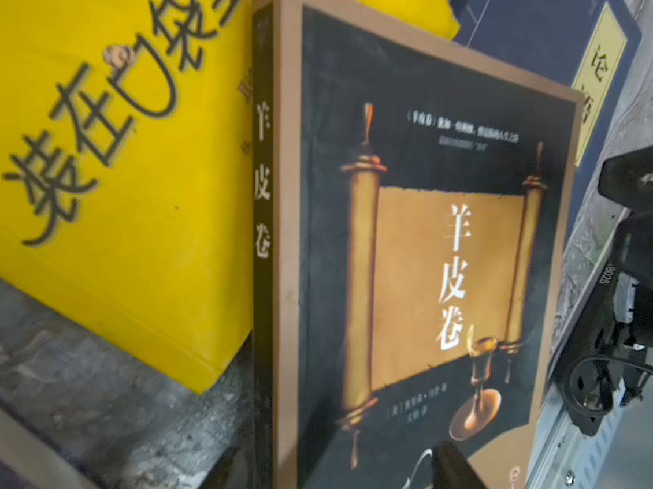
Need the vertical delta between the gripper's pointing axis and the yellow book at 23,33 in gripper coordinates. Report lengths in millimeters. Reply in plain English. Approximately 88 millimetres up.
How far left or right of the fingertips is the yellow book at 23,33 (millimeters)? Reply in plain English. Close to 61 millimetres to the left.
left or right to line up w/ the dark book at 413,141? Reply in plain English. For the dark book at 413,141, it's right.
Along the approach direction, how far is the yellow book at 23,33 past the fingertips (millimeters)? Reply in plain English. Around 21 millimetres to go.
